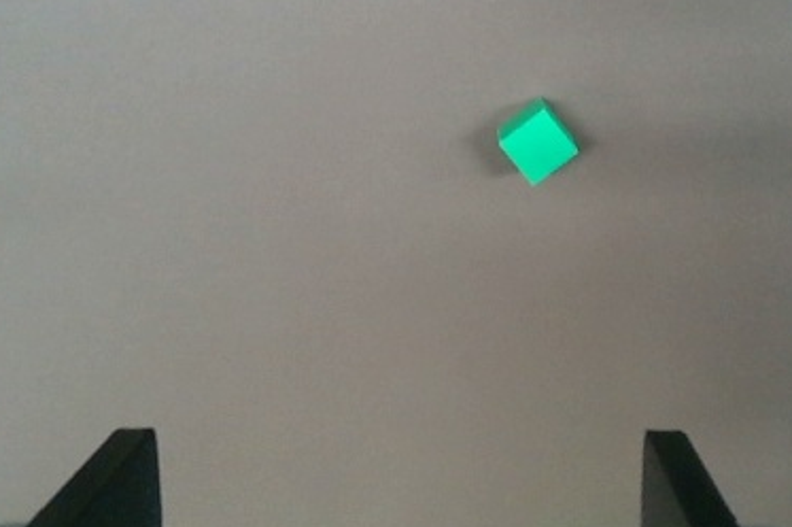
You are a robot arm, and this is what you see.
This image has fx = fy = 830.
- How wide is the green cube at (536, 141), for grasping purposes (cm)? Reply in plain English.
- The width of the green cube at (536, 141) is 3.7 cm.
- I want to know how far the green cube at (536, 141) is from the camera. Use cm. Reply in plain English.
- The estimated depth of the green cube at (536, 141) from the camera is 49.3 cm.
